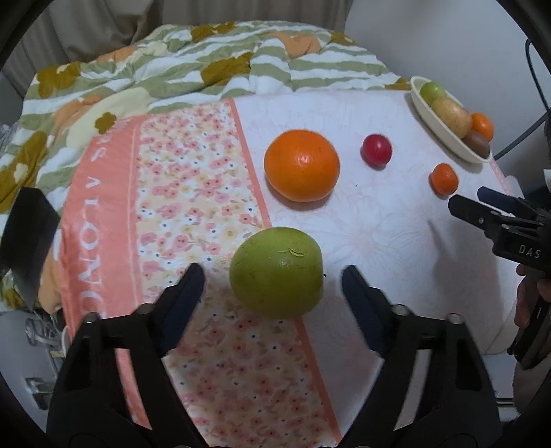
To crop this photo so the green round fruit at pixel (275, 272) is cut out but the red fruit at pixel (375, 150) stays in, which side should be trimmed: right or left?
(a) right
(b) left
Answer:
(b) left
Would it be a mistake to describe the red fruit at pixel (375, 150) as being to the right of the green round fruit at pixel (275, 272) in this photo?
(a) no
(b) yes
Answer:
(a) no
